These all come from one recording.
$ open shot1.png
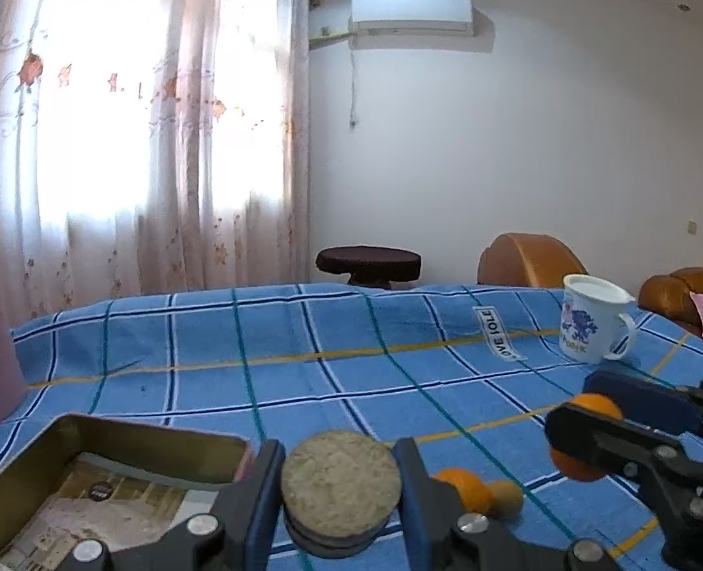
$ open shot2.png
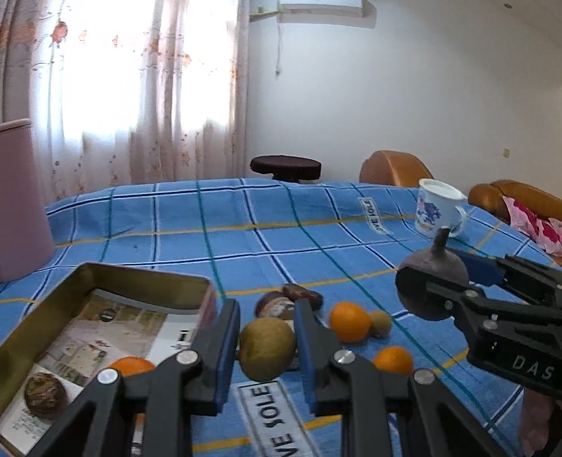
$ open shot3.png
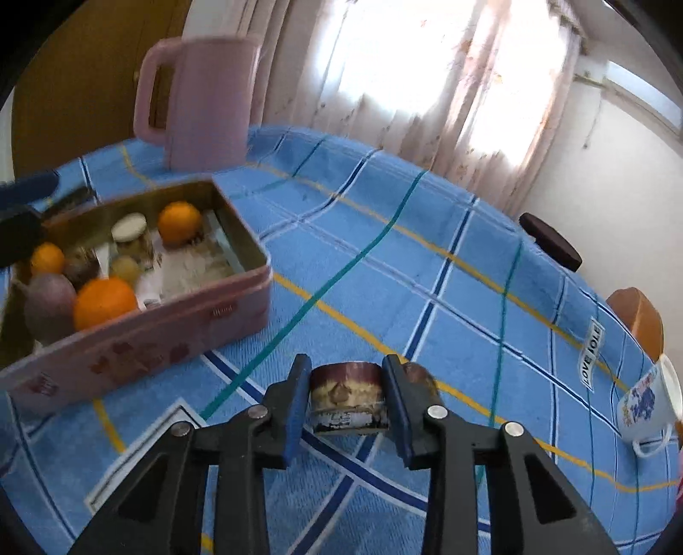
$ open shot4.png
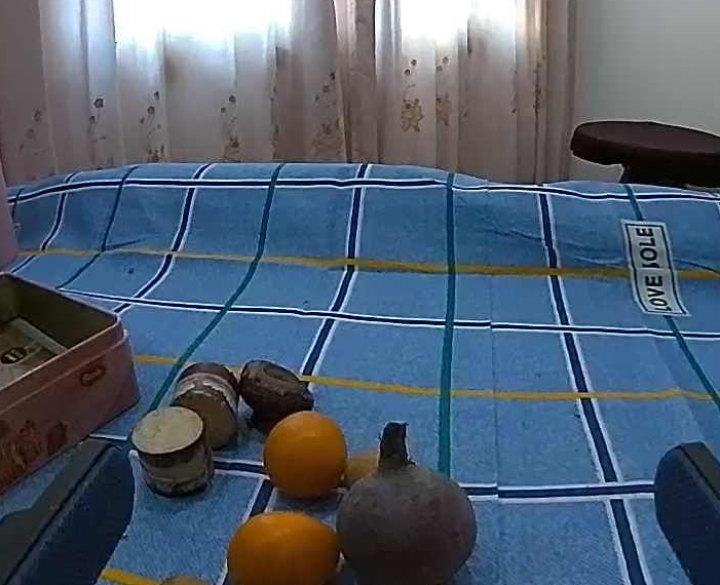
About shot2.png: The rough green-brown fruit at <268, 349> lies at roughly 9.9 cm from the camera.
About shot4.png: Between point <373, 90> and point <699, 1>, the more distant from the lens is point <699, 1>.
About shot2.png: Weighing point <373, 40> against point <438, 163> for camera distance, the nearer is point <373, 40>.
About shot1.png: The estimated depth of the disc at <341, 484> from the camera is 9.3 cm.
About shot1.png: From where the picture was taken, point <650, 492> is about 7.8 cm away.
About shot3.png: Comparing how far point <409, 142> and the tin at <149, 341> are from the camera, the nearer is the tin at <149, 341>.
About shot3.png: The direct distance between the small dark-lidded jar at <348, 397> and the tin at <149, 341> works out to 10.2 cm.
